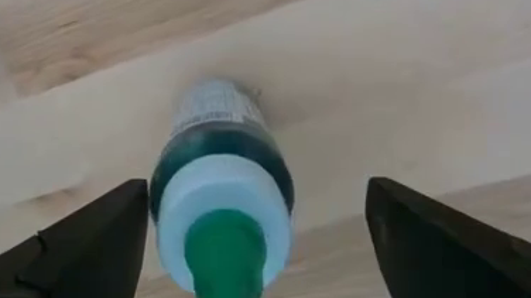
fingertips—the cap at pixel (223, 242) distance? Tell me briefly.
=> The separation between the fingertips and the cap at pixel (223, 242) measures 2.1 centimetres.
